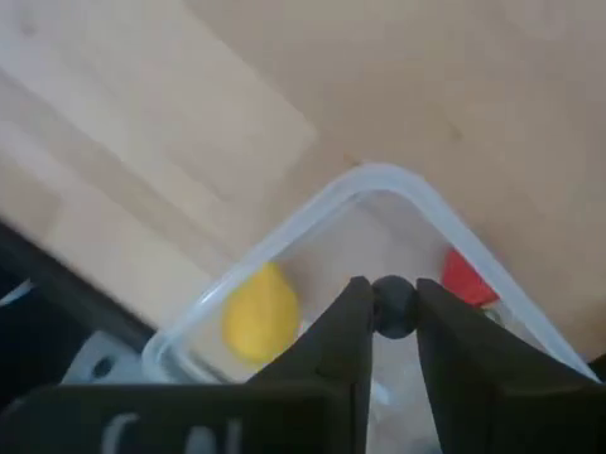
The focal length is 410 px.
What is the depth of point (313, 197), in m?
0.222
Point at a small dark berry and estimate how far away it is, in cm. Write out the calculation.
Position in the image: (393, 304)
Edge pixels: (395, 275), (395, 338)
Apparent size = 338 - 275 = 63 px
Physical size: about 1.5 cm
Depth = focal length * physical size / apparent size = 410 * 1.5 / 63 = 9.8 cm
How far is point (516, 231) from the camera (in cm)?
21.6
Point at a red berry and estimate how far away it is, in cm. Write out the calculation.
Position in the image: (467, 278)
Edge pixels: (445, 262), (487, 304)
Apparent size = sqrt((487 - 445)^2 + (304 - 262)^2) = 59 px
Physical size: about 3.1 cm
Depth = focal length * physical size / apparent size = 410 * 3.1 / 59 = 21.5 cm
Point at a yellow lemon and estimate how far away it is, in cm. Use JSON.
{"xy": [260, 310], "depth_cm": 21.7}
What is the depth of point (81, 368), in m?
0.294
